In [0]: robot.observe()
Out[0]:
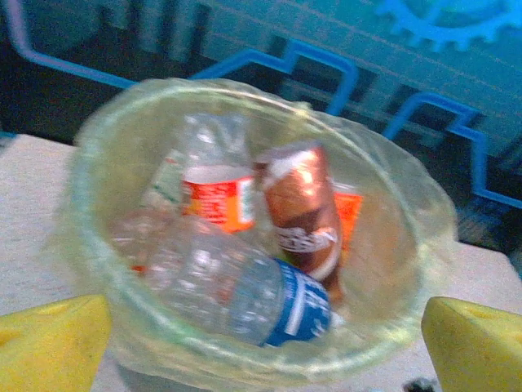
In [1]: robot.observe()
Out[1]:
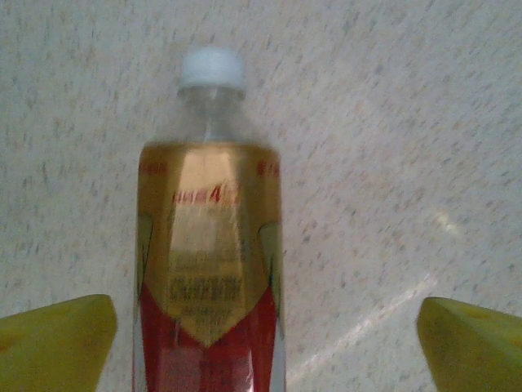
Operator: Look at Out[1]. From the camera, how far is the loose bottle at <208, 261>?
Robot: 120 mm
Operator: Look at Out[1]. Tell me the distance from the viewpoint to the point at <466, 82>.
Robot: 191 mm
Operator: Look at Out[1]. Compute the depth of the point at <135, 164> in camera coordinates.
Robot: 182 mm
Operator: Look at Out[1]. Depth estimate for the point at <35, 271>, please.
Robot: 180 mm
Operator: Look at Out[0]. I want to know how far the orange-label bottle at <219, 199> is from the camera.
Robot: 229 mm
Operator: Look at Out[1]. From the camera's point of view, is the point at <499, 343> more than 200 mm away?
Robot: no
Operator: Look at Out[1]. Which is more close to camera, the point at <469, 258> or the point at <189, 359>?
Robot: the point at <189, 359>
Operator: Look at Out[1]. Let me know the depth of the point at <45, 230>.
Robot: 180 mm
